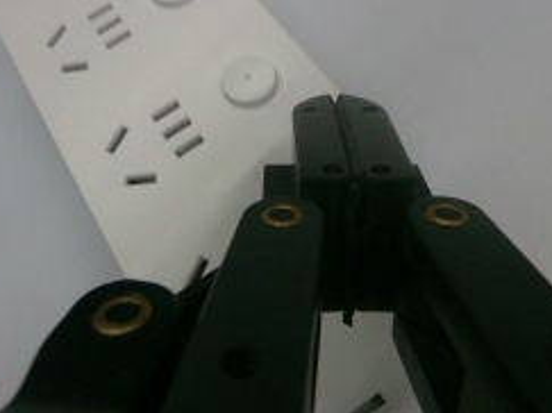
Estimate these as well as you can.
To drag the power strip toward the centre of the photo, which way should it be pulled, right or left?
right
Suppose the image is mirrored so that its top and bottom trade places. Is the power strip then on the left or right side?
left
